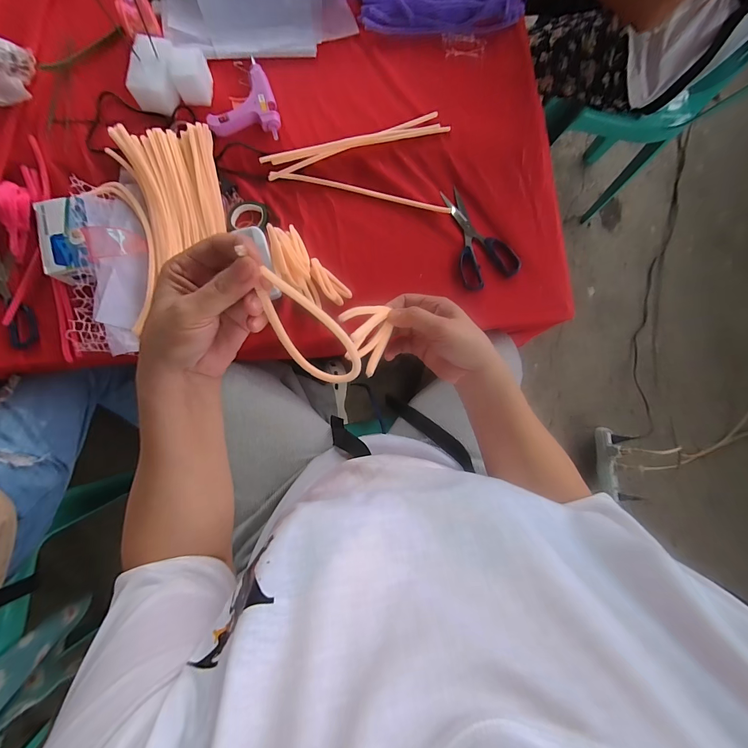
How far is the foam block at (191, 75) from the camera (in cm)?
50.7
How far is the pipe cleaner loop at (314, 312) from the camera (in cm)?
26.8
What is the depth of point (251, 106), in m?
0.51
